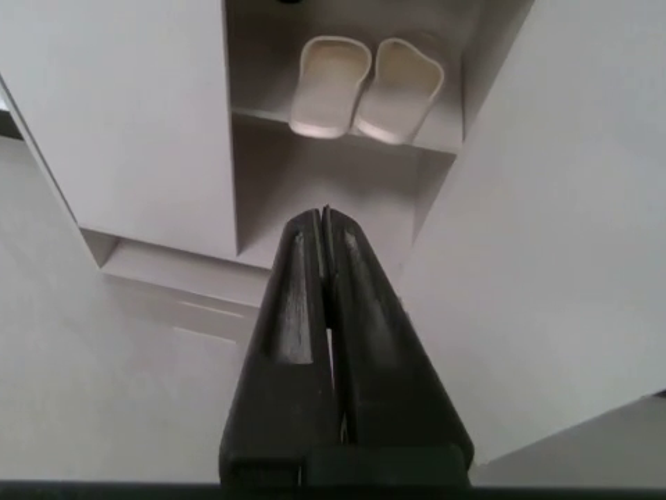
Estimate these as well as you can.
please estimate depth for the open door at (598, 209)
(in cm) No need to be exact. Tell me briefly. From the viewpoint of this photo, the open door at (598, 209) is 37 cm away.
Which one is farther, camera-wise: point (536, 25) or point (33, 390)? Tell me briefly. Between point (536, 25) and point (33, 390), the one lying at greater depth is point (33, 390).
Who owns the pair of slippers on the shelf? I can't tell from the photo who owns the slippers.
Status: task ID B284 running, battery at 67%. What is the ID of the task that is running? The running task's ID is B284.
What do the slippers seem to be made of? They seem to be made of molded plastic or foam rubber.
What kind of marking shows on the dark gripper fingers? Pale, scuffed-looking patches
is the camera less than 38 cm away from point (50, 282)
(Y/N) N
